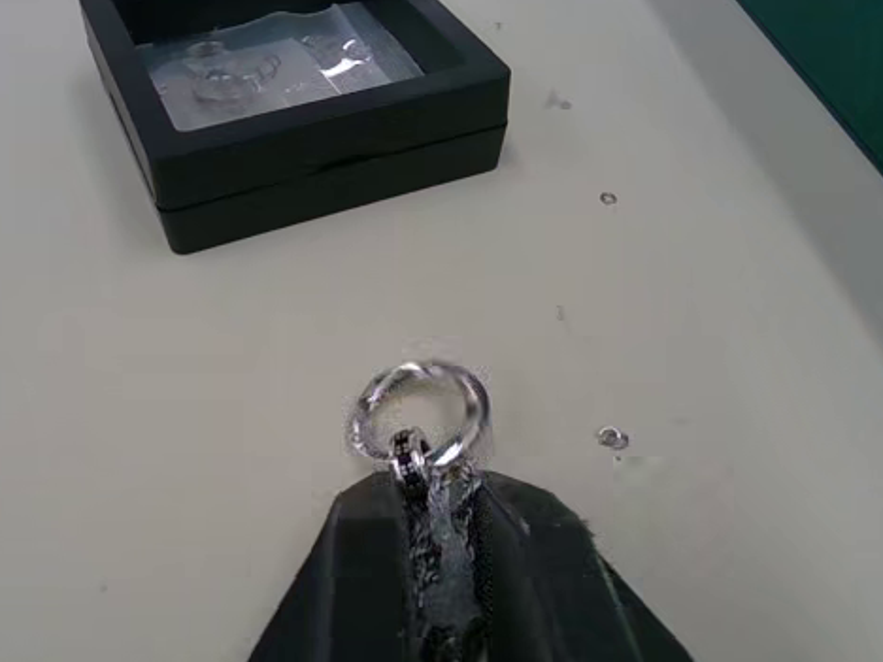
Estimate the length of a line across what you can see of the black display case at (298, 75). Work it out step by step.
Actual size: about 7.2 cm
Endpoints: (123, 124), (467, 29)
Size in the image = sqrt((467 - 123)^2 + (124 - 29)^2) = 357 px
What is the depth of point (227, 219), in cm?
13.9
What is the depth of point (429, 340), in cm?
12.9
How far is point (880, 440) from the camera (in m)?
0.119
